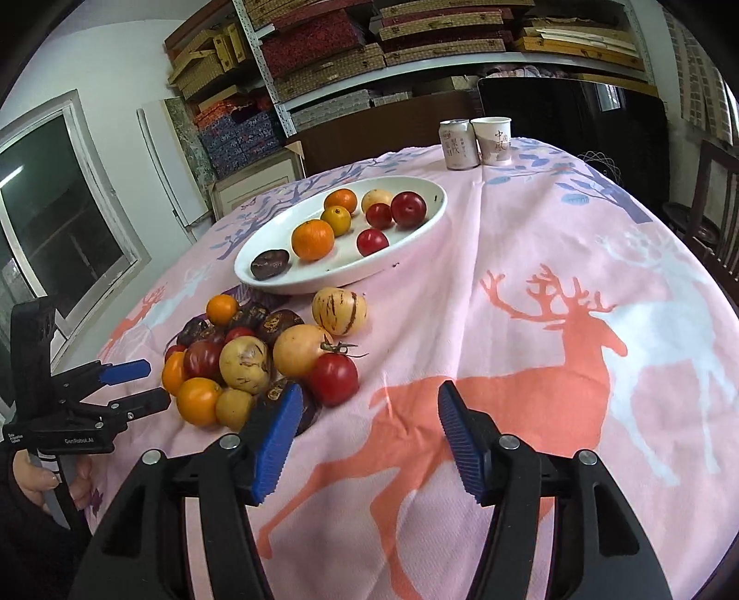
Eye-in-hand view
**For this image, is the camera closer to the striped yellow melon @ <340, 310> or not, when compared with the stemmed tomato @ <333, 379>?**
no

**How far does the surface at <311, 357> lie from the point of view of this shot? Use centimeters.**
17.7 centimetres

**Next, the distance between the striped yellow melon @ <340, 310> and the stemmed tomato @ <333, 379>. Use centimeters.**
5.1 centimetres

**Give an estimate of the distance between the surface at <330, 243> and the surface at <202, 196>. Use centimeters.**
161.1 centimetres

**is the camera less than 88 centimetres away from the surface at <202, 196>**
no

